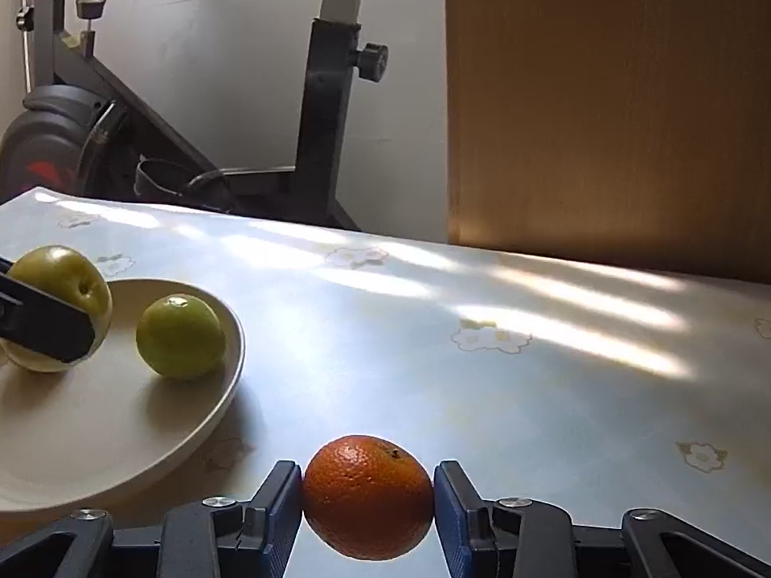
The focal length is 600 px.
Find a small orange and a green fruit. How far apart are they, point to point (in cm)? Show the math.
Small orange: pixel (366, 493), depth ~ 13.2 cm
Green fruit: pixel (178, 329), depth ~ 30.1 cm
Gap across the image ~ 10.6 cm
Depth gap = 30.1 - 13.2 = 16.9 cm
Straight-line distance = sqrt(gap across the image**2 + depth gap**2) = sqrt(10.6**2 + 16.9**2) = 19.9 cm
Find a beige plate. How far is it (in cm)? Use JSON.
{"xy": [4, 439], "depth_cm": 28.6}
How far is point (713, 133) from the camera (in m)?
0.365
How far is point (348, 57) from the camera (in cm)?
75.3
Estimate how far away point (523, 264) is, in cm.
42.2
